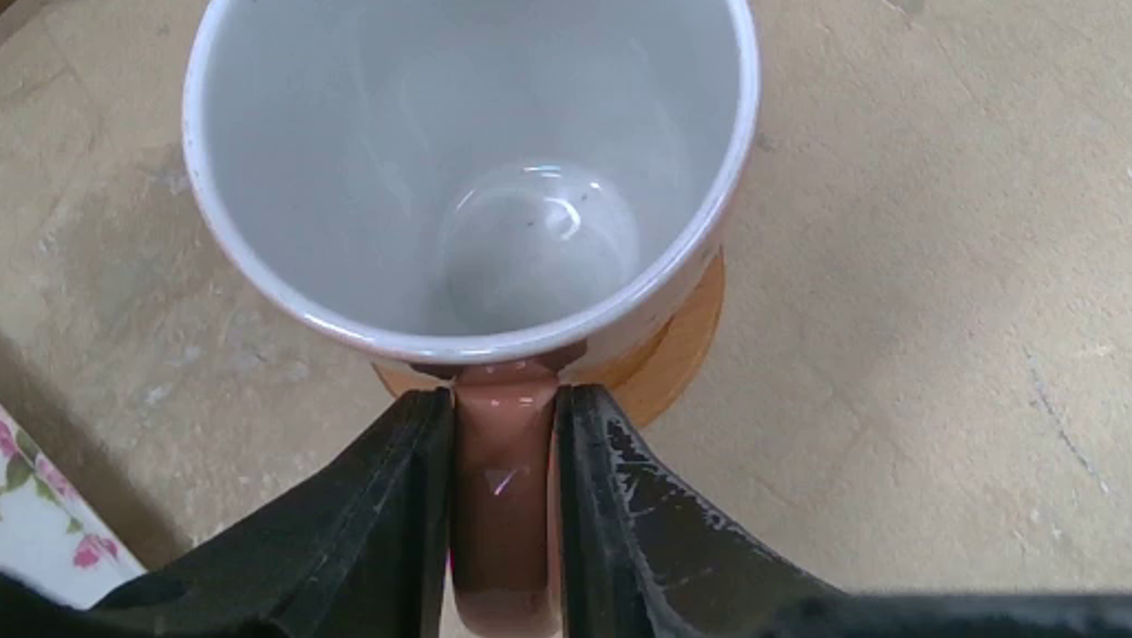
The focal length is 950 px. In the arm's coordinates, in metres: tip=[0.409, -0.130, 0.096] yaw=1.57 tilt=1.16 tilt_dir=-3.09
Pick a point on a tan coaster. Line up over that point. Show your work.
Tan coaster: at (649, 374)
Going straight down, the gripper lands at: (507, 409)
Gap right in the picture ≈ 0.022 m
Gap up in the picture ≈ 0.019 m
Picture right, in the arm's axes = (cos(yaw), sin(yaw)) = (cos(1.57), sin(1.57)) = (0.001, 1.000)
Picture up, in the arm's axes = (-sin(yaw), cos(yaw)) = (-1.000, 0.001)
Move = gap right · picture right + gap up · picture up = 0.022 · (0.001, 1.000) + 0.019 · (-1.000, 0.001) = (-0.019, 0.022) m
New position = tip + move = (0.409, -0.130) + (-0.019, 0.022) = (0.390, -0.108) m
Distance to move = √((-0.019)² + 0.022²) = 0.029 m
Lined up before the move (within 0.02 m)? 0.029 ≥ 0.02, so no
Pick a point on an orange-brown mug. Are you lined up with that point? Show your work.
Orange-brown mug: at (468, 129)
Going straight down, the gripper lands at: (507, 409)
Gap right in the picture ≈ -0.013 m
Gap up in the picture ≈ 0.062 m
Picture right, in the arm's axes = (cos(yaw), sin(yaw)) = (cos(1.57), sin(1.57)) = (0.001, 1.000)
Picture up, in the arm's axes = (-sin(yaw), cos(yaw)) = (-1.000, 0.001)
Move = gap right · picture right + gap up · picture up = -0.013 · (0.001, 1.000) + 0.062 · (-1.000, 0.001) = (-0.062, -0.013) m
New position = tip + move = (0.409, -0.130) + (-0.062, -0.013) = (0.347, -0.143) m
Distance to move = √((-0.062)² + (-0.013)²) = 0.063 m
Lined up (within 0.02 m)? 0.063 ≥ 0.02, so no
